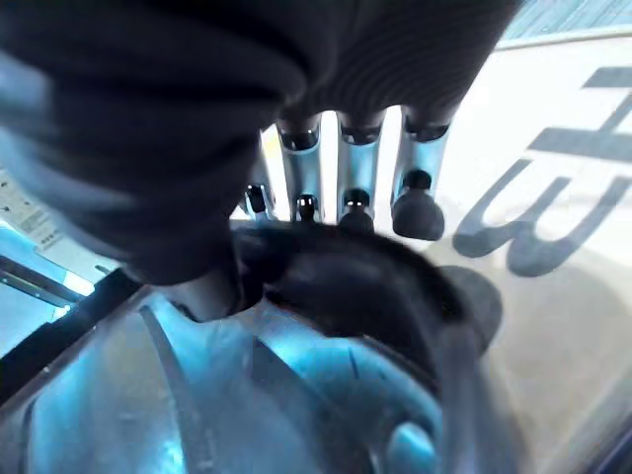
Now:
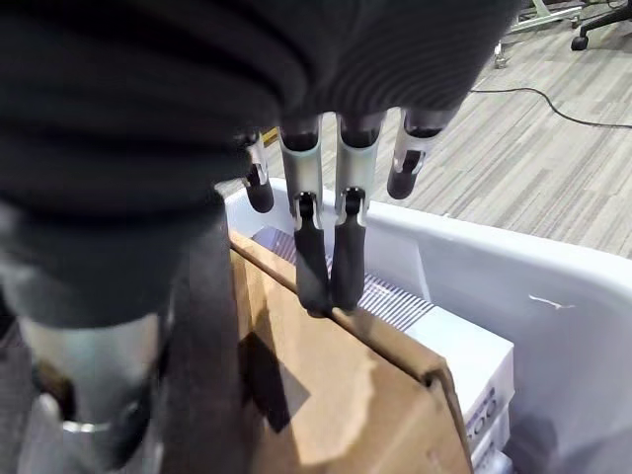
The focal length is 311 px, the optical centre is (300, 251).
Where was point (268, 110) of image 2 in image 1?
on the gripper
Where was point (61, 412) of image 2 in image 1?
moved
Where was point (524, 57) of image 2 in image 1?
out of view
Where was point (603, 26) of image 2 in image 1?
out of view
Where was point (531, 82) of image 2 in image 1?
out of view
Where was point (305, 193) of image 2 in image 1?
moved
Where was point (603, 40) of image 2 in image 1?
out of view
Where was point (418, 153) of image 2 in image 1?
on the gripper
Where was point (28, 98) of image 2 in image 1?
on the gripper
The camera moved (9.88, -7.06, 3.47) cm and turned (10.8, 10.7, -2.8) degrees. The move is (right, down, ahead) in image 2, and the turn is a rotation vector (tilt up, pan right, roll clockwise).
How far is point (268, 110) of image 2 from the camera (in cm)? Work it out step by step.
In image 1: it moves with the camera, so can't triangulate
Depth ≈ 6.4 cm
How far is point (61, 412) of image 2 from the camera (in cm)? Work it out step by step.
In image 1: it moved, so can't triangulate
Depth ≈ 6.7 cm
